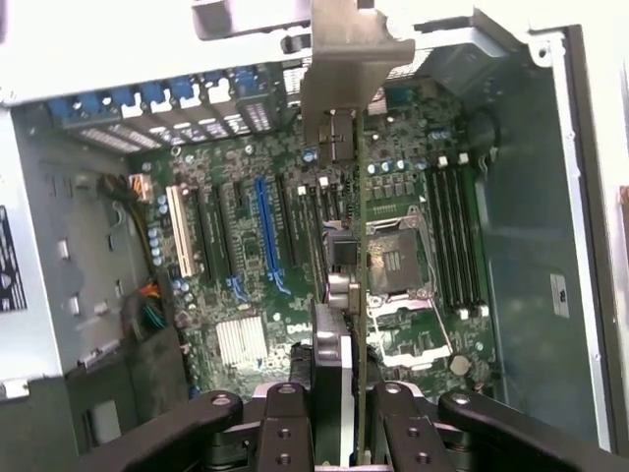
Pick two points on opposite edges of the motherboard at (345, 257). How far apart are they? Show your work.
Real size ≈ 30.5 cm
Endpoints: (174, 298), (477, 226)
Apparent size = √((477 - 174)² + (298 - 226)²) = 311 px
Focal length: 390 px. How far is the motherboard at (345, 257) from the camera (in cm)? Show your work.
Distance = focal length × real size / apparent size = 390 × 30.5 / 311 = 38.2 cm
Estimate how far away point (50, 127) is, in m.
0.260
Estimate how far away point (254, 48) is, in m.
0.222
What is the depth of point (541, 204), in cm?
27.0
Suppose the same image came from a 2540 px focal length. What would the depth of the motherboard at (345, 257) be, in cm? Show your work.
Distance = focal length × real size / apparent size = 2540 × 30.5 / 311 = 249.1 cm
